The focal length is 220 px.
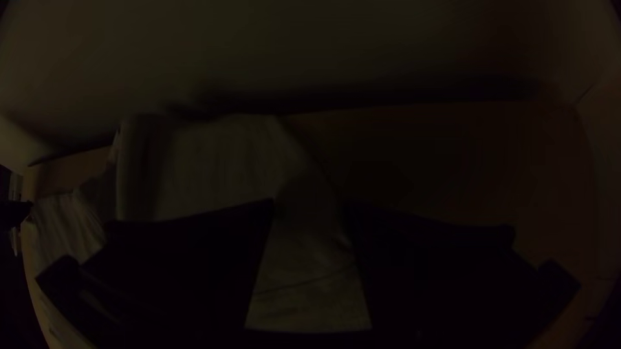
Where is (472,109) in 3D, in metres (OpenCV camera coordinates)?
(0.111, -0.026, 0.120)

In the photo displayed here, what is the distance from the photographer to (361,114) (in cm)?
12.7

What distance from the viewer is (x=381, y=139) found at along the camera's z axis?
120mm

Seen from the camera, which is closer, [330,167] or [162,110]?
[330,167]

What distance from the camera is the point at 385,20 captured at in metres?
0.106

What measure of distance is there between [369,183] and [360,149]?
0.019 m

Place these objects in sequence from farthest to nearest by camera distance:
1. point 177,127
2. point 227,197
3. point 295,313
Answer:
point 177,127
point 227,197
point 295,313

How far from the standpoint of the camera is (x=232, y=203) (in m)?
0.116

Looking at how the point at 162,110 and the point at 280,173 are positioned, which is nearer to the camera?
the point at 280,173

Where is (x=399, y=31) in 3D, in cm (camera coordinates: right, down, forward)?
(5.4, -7.0, 11.3)

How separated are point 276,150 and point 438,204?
95 mm

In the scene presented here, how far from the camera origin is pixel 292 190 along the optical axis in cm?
11.5

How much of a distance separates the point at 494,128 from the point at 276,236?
15.6 cm

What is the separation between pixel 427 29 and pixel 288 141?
111 millimetres

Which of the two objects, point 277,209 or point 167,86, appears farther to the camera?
point 167,86

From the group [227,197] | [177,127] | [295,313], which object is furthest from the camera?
[177,127]

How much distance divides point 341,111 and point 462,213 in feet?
0.308

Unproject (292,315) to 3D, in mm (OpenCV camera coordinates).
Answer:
(-9, 86, 90)

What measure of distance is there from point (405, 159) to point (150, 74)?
18.2cm

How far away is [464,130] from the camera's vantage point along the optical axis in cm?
11.6

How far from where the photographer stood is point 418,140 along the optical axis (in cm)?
11.7

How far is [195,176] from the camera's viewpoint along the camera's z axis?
0.124m

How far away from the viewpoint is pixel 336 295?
92mm
